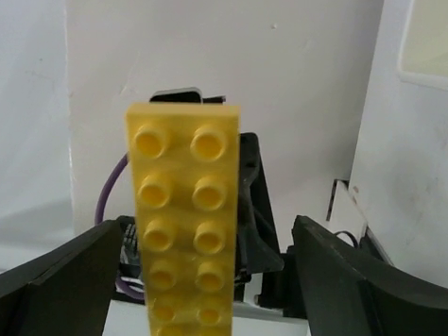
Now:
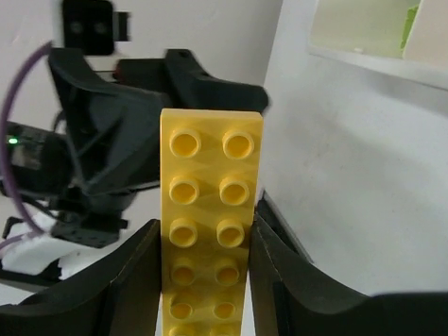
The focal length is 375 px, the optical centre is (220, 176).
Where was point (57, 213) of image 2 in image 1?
hidden
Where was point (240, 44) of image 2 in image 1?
[336, 72]
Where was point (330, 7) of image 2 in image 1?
[424, 27]
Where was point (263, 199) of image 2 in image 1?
[366, 236]
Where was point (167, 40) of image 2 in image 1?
[260, 75]
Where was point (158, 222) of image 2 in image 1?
moved
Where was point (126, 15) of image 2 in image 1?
moved
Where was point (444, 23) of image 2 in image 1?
out of view
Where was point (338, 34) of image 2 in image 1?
[437, 56]
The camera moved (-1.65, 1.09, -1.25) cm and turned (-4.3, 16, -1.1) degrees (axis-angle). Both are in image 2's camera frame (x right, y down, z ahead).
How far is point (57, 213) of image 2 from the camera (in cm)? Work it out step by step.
In image 1: hidden, so can't triangulate
Depth by eye: about 36.4 cm
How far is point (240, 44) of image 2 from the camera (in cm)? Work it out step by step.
In image 1: (336, 72)
Lens distortion: small
Without the rotation = (336, 72) rotated by (4.3, -16, 1.1) degrees = (231, 48)
Parallax in x = 231 - 240 = -9 px, too small to triangulate
Depth by eye: about 70.3 cm
